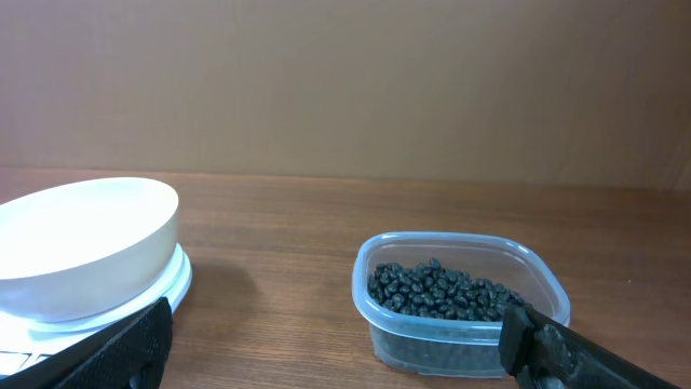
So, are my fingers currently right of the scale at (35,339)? yes
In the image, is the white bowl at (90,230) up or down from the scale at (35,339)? up
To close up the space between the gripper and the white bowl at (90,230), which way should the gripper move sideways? left
